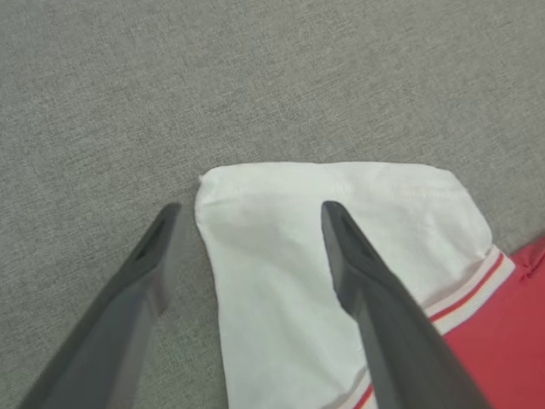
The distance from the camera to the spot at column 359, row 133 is 16 cm.
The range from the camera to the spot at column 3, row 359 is 12 cm.
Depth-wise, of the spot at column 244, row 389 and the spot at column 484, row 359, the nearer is the spot at column 244, row 389.
